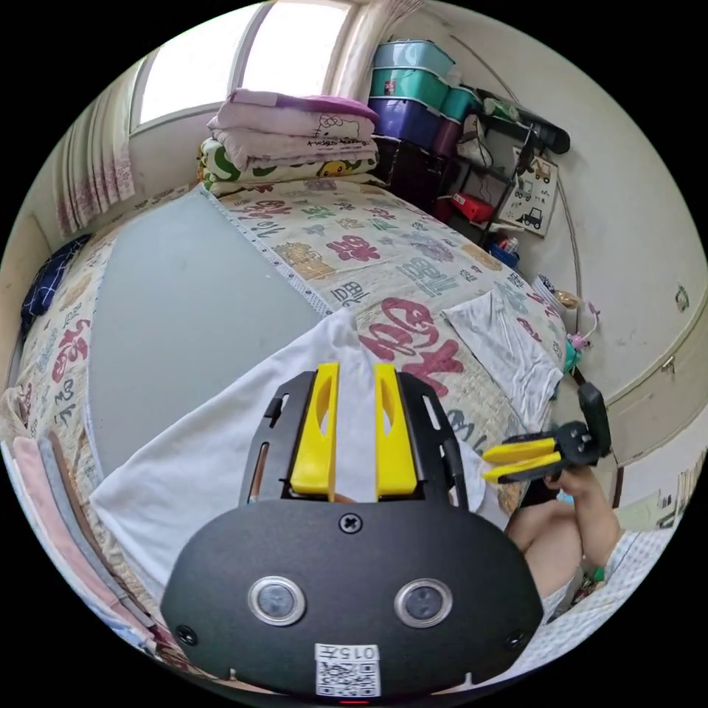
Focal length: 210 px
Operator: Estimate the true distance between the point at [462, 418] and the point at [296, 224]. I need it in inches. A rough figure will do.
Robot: That's roughly 23 in.
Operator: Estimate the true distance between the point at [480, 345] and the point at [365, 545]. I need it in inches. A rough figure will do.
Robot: That's roughly 16 in.
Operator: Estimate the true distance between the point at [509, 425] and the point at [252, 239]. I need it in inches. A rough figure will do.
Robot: That's roughly 25 in.
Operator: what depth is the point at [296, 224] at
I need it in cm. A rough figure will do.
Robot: Roughly 47 cm from the viewpoint.
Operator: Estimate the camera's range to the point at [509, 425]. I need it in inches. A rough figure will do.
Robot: Roughly 11 in from the viewpoint.
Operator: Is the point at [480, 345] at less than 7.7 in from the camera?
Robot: No
